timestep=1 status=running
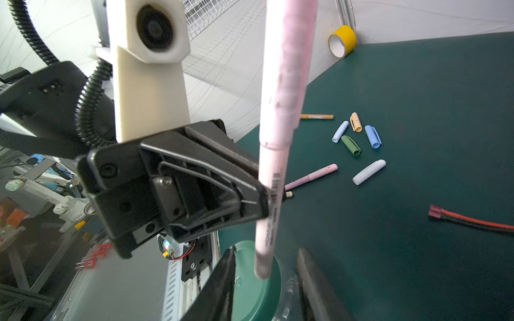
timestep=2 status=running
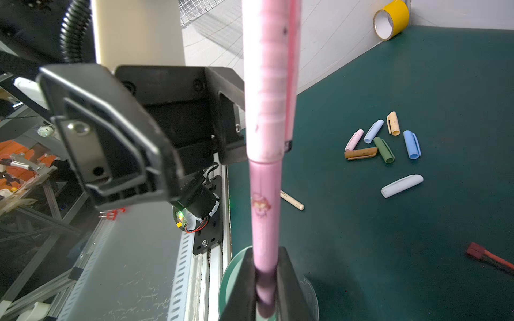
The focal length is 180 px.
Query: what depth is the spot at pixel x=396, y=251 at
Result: Approximately 23.6 centimetres
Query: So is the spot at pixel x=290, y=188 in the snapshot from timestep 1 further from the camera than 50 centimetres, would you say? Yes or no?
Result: No
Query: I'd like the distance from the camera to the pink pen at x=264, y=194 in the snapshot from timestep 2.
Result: Approximately 6.4 centimetres
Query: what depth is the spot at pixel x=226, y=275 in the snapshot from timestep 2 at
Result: Approximately 20.3 centimetres
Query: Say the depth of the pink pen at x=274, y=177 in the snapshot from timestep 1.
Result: Approximately 7.7 centimetres
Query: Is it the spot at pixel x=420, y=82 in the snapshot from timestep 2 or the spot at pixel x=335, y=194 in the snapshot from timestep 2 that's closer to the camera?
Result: The spot at pixel x=335, y=194 in the snapshot from timestep 2
